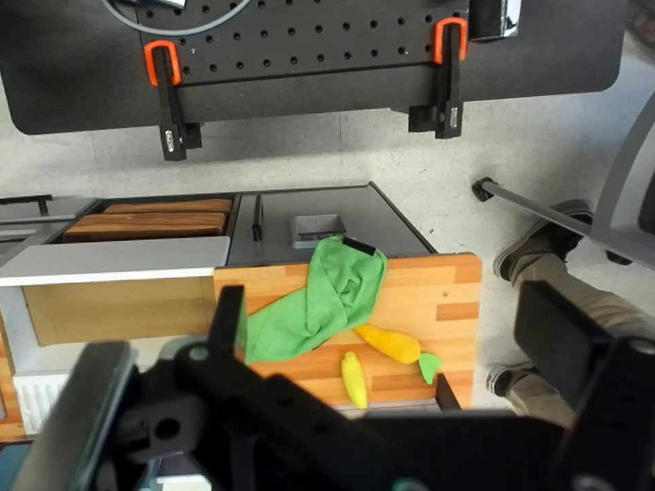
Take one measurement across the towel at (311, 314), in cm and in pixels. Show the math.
True size ≈ 21.3 cm
Endpoints: (269, 360), (368, 254)
Size in the image = sqrt((368 - 269)^2 + (360 - 254)^2) = 145 px
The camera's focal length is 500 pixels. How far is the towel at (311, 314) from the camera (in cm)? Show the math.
Depth = focal length * true size / size in the image = 500 * 21.3 / 145 = 73.4 cm
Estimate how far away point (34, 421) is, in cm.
79.3
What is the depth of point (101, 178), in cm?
123.1
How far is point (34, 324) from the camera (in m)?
0.837
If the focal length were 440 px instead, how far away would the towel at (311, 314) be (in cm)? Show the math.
Depth = focal length * true size / size in the image = 440 * 21.3 / 145 = 64.6 cm
